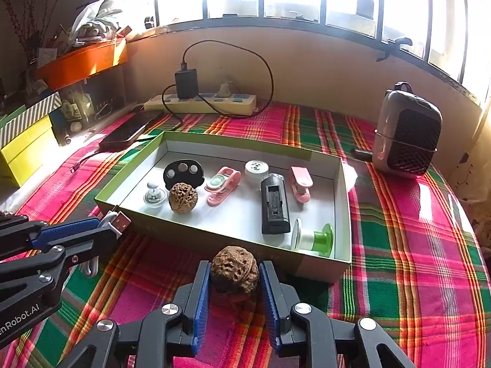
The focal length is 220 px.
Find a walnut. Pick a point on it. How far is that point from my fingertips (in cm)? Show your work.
Where the fingertips would meet: at (235, 272), depth ≈ 12.9 cm
Walnut: at (234, 271), depth ≈ 10.3 cm
Forward = object depth − fingertip depth = 10.3 − 12.9 = -2.6 cm
Right of the fingertips ≈ -0.1 cm
Down from the fingertips ≈ -0.8 cm
Straight-line distance = √(forward² + right² + down²) = √((-2.6)² + (-0.1)² + (-0.8)²) = 2.7 cm
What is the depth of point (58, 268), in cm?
8.4
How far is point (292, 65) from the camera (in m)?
0.402
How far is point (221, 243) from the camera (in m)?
0.165
